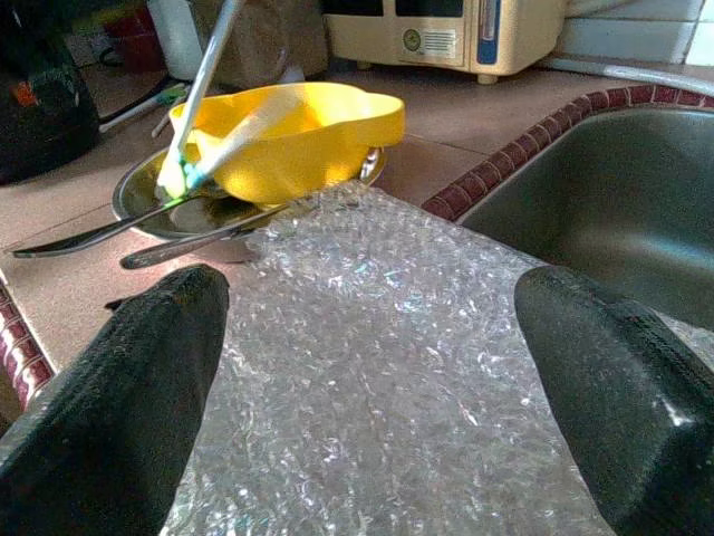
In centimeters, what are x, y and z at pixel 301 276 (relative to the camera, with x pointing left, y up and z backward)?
(2.1, -0.6, -17.5)

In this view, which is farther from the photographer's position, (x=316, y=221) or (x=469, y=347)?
(x=316, y=221)

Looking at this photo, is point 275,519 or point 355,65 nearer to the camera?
point 275,519

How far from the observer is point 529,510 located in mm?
98

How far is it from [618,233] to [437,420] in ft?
1.261

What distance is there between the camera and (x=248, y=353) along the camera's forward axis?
151 millimetres

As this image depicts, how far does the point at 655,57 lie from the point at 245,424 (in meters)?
0.494

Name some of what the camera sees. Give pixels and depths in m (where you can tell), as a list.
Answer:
- bubble wrap sheet (379, 370): 0.134 m
- thin white toothbrush (206, 67)

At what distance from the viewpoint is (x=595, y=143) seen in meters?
0.380

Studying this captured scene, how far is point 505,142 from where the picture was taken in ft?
1.070

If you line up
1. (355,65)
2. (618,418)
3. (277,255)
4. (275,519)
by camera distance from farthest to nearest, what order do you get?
1. (355,65)
2. (277,255)
3. (275,519)
4. (618,418)

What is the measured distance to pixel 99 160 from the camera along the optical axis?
393 millimetres

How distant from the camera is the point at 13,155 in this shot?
360 mm

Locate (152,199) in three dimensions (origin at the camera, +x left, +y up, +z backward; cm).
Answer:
(12.1, 3.6, -26.6)

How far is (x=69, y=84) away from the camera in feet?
1.228

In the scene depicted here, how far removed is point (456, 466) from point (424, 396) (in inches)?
0.83

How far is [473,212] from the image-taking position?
0.288 m

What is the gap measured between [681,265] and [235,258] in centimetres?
39.1
